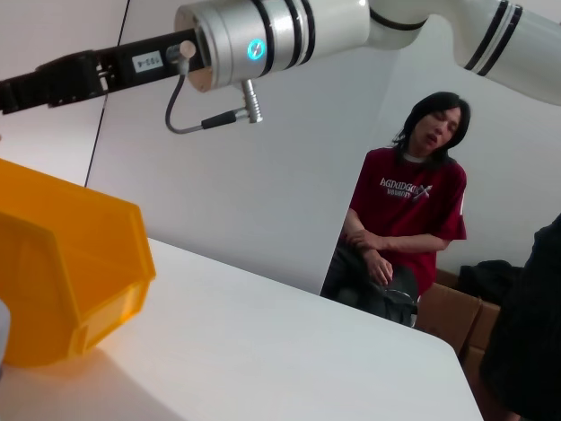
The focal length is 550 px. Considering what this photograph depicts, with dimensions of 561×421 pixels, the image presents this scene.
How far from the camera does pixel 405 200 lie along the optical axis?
2155 millimetres

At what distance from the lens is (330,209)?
2.743 feet

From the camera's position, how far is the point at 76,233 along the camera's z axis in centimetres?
53.0

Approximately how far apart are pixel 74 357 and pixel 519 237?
2.77m

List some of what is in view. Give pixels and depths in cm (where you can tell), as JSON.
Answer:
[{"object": "bin", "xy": [67, 264]}, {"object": "person", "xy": [404, 228], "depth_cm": 218.3}]

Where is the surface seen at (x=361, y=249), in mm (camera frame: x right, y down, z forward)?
(305, 146, 2069)

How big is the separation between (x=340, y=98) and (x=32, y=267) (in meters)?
0.53

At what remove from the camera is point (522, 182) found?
2.79 meters

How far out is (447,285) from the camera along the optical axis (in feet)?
9.63

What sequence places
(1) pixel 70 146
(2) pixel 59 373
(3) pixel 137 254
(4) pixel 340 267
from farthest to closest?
(4) pixel 340 267 > (1) pixel 70 146 > (3) pixel 137 254 > (2) pixel 59 373

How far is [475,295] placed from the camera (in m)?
2.79

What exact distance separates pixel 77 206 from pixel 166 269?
0.746 ft

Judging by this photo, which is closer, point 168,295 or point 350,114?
point 168,295

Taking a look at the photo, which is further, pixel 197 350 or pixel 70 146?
pixel 70 146

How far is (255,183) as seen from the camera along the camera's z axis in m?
0.84

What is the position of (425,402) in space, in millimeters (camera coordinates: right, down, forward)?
(154, 204, 585)

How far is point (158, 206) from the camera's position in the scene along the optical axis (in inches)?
34.14

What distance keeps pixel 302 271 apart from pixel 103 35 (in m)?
0.45
